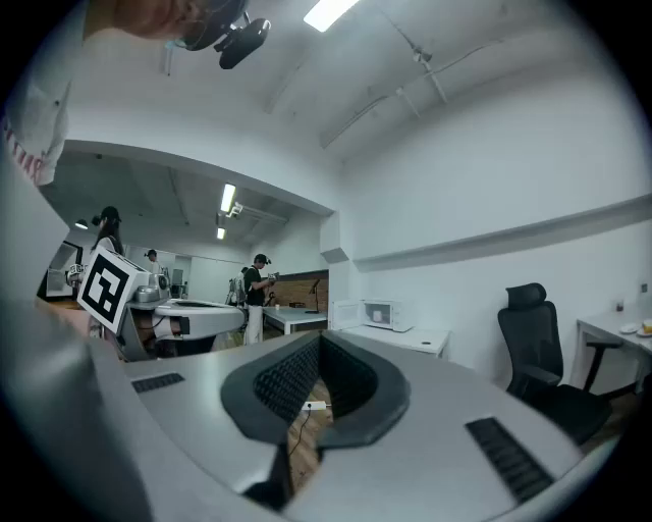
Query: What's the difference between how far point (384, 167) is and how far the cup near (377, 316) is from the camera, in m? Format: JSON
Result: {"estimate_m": 0.35}
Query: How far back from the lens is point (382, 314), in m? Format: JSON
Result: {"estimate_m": 1.30}
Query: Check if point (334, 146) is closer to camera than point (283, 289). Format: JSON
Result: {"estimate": true}
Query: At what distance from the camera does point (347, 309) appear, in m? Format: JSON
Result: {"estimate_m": 1.36}
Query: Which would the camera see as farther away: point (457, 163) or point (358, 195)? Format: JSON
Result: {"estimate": "point (358, 195)"}
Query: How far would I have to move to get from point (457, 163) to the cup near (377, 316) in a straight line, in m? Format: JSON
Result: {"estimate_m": 1.64}
